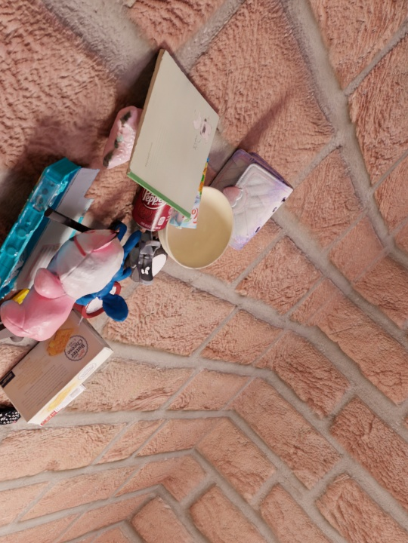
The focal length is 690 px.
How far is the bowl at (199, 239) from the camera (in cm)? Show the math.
Edges: (227, 199), (169, 258)
True span ≈ 15.1 cm
Span in pixels = √((227 - 169)² + (258 - 199)²) = 83 px
Depth = focal length × true span / span in pixels = 690 × 15.1 / 83 = 125.5 cm
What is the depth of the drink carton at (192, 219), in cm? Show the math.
Edges: (207, 157), (193, 228)
True span ≈ 12.3 cm
Span in pixels = √((207 - 193)² + (228 - 157)²) = 72 px
Depth = focal length × true span / span in pixels = 690 × 12.3 / 72 = 117.9 cm
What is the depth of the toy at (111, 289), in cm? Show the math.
Edges: (138, 230), (98, 315)
True span ≈ 15.7 cm
Span in pixels = √((138 - 98)² + (315 - 230)²) = 94 px
Depth = focal length × true span / span in pixels = 690 × 15.7 / 94 = 115.2 cm
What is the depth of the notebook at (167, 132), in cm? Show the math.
Edges: (160, 49), (188, 215)
True span ≈ 25.4 cm
Span in pixels = √((188 - 160)² + (215 - 49)²) = 168 px
Depth = focal length × true span / span in pixels = 690 × 25.4 / 168 = 104.3 cm
